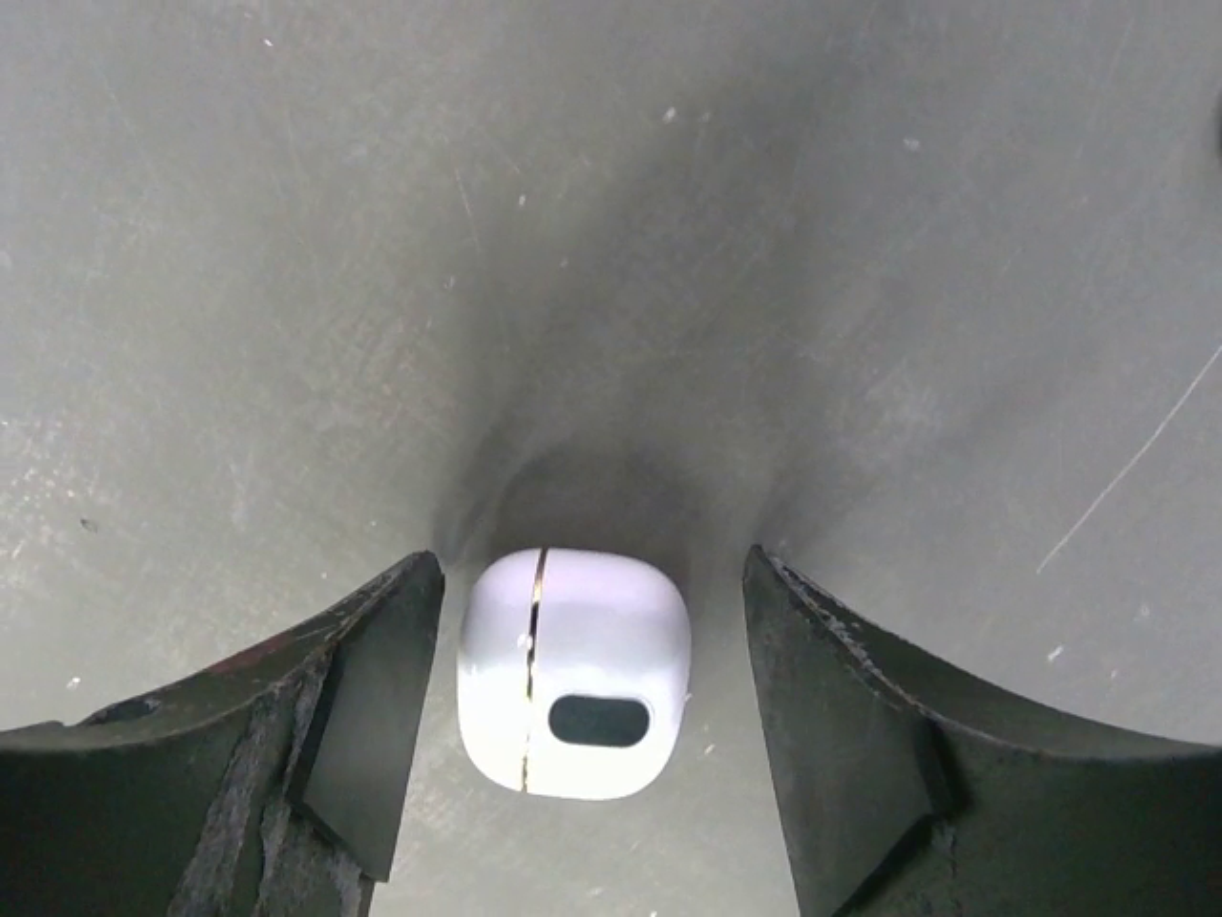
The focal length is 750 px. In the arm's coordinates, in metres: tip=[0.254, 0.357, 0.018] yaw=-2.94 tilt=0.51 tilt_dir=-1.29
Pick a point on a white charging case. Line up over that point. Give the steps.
White charging case: at (575, 650)
Spot straight below the gripper: (592, 566)
Error right in the image ≈ -0.002 m
Error up in the image ≈ -0.008 m
Image right, in the arm's axes = (cos(yaw), sin(yaw)) = (cos(-2.94), sin(-2.94)) = (-0.980, -0.200)
Image up, in the arm's axes = (-sin(yaw), cos(yaw)) = (0.200, -0.980)
Move = error right × image right + error up × image up = -0.002 × (-0.980, -0.200) + (-0.008) × (0.200, -0.980) = (0.000, 0.008) m
Goal = tip + move = (0.254, 0.357) + (0.000, 0.008) = (0.254, 0.365) m
Length of the move = √(0.000² + 0.008²) = 0.008 m
Lined up before moving (within 0.02 m)? 0.008 < 0.02, so yes
